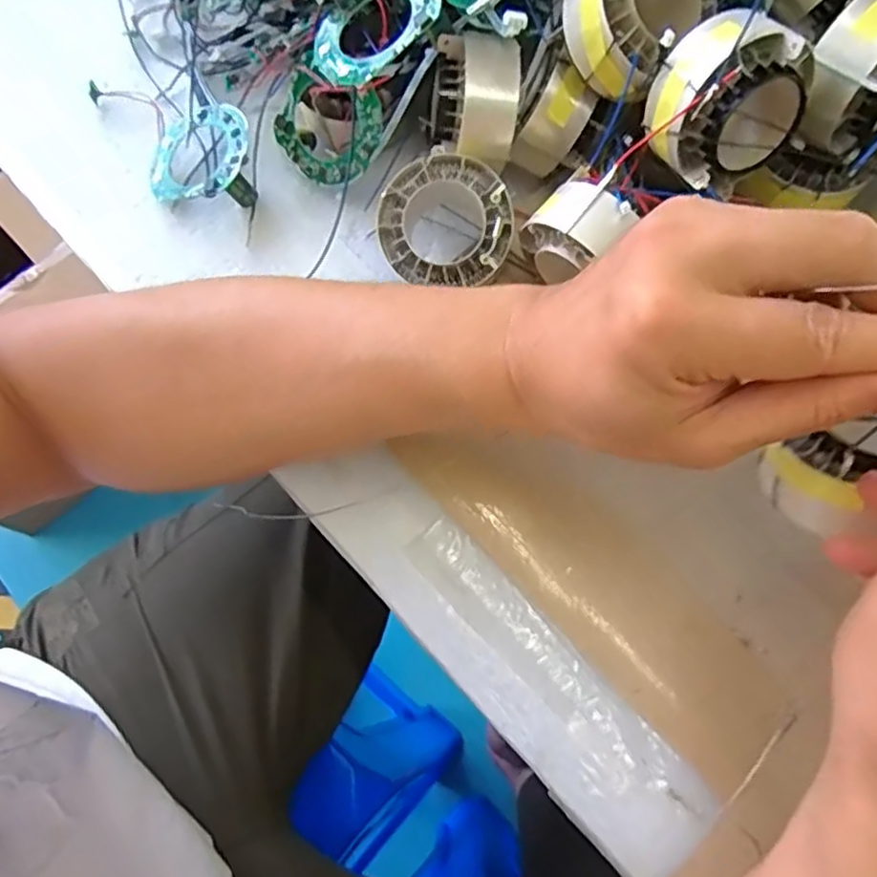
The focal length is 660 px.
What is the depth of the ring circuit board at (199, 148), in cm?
37.3
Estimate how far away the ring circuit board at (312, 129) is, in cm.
36.3
